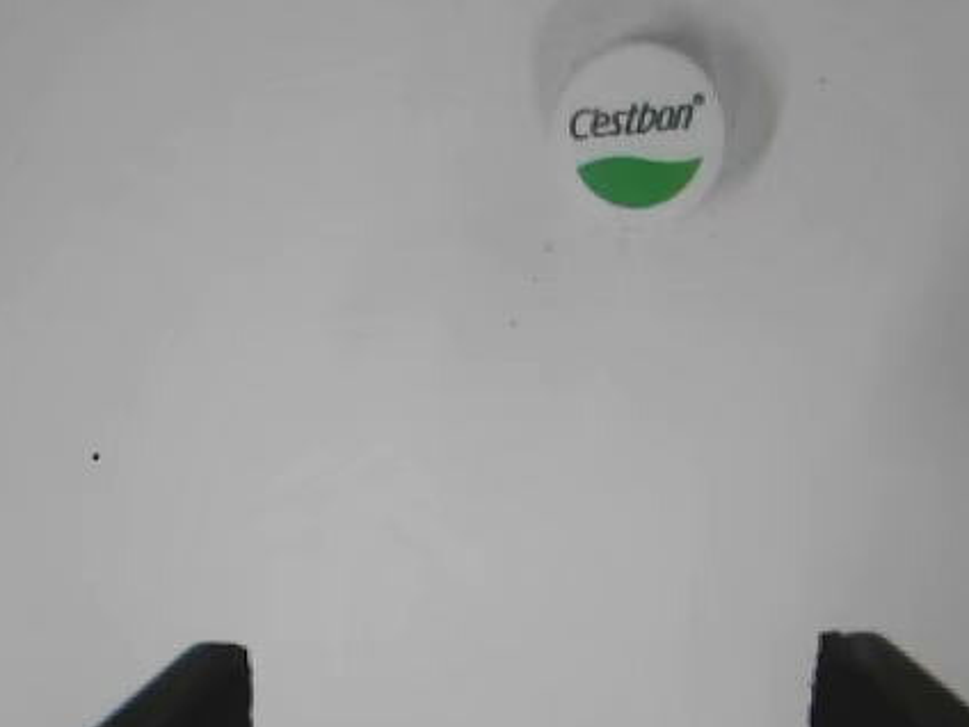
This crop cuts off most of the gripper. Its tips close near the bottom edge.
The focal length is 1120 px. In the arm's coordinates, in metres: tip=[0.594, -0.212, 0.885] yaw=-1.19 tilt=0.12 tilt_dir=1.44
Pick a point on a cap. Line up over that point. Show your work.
Cap: pixel (641, 126)
Where the gripper would land: (581, 426)
Gap right in the picture ≈ 0.010 m
Gap up in the picture ≈ 0.056 m
Picture right, in the arm's axes = (cos(yaw), sin(yaw)) = (cos(-1.19), sin(-1.19)) = (0.372, -0.928)
Picture up, in the arm's axes = (-sin(yaw), cos(yaw)) = (0.928, 0.372)
Move = gap right * picture right + gap up * picture up = 0.010 * (0.372, -0.928) + 0.056 * (0.928, 0.372) = (0.056, 0.012) m
Goal = tip + move = (0.594, -0.212) + (0.056, 0.012) = (0.650, -0.200) m
Length of the move = sqrt(0.056^2 + 0.012^2) = 0.057 m
Lined up before the move (within 0.02 m)? 0.057 >= 0.02, so no
